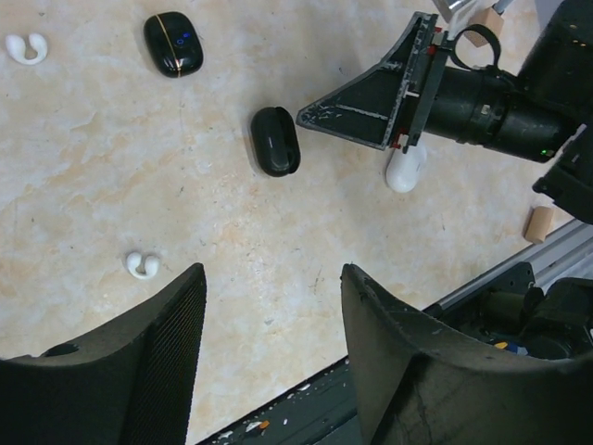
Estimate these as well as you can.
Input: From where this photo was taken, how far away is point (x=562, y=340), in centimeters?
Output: 43.0cm.
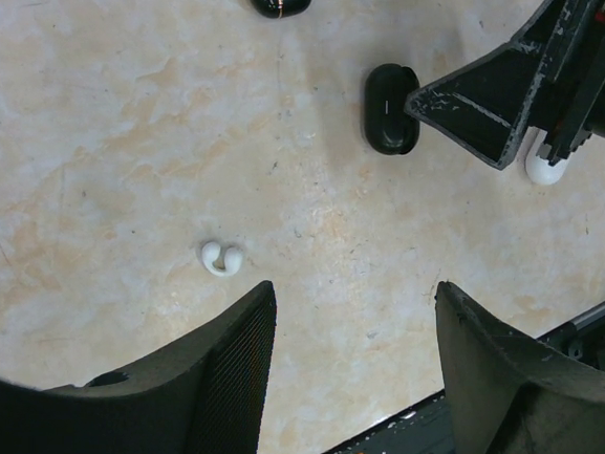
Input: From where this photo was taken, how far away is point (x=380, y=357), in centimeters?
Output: 37.3cm.
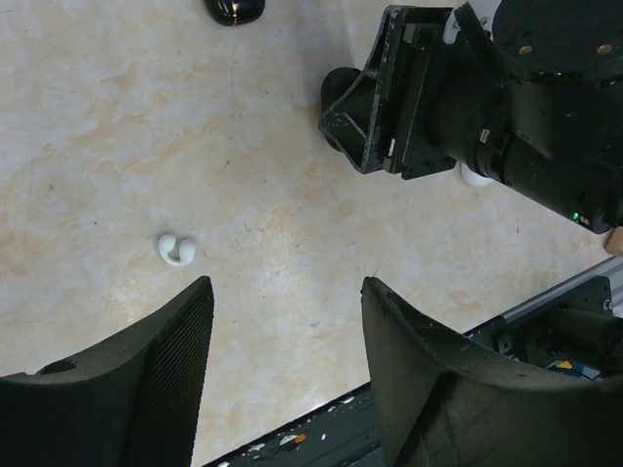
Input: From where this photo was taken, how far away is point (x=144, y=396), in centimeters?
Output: 7.4cm.
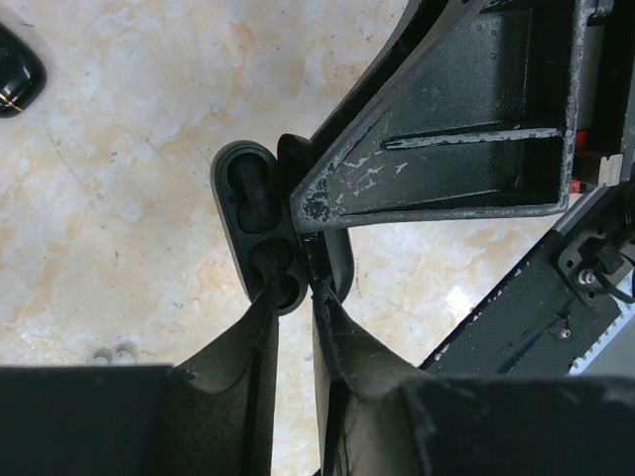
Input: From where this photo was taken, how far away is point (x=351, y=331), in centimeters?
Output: 10.1cm.
